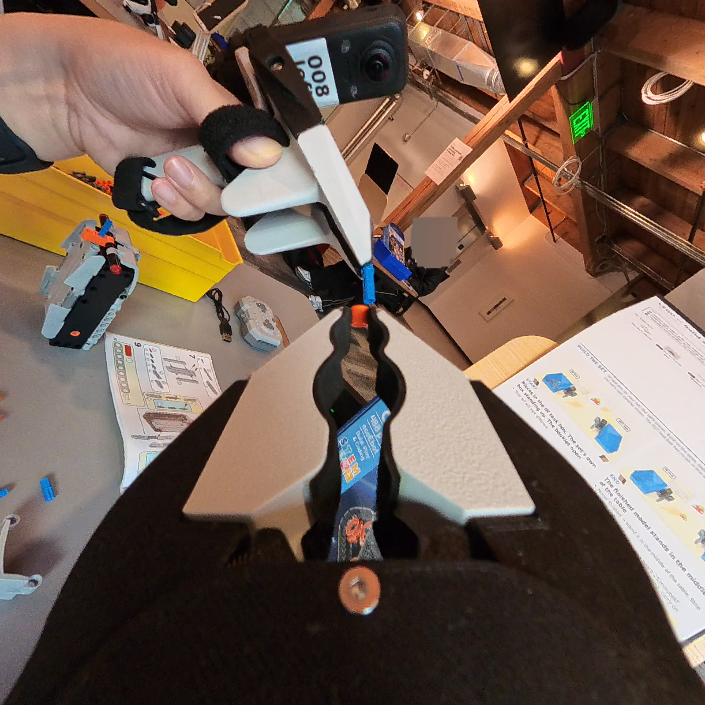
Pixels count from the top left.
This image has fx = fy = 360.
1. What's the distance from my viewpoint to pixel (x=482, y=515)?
about 6.4 cm
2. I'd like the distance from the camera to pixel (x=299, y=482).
about 7.0 cm
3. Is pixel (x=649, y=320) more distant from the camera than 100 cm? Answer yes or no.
no
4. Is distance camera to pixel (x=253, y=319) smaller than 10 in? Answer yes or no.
no
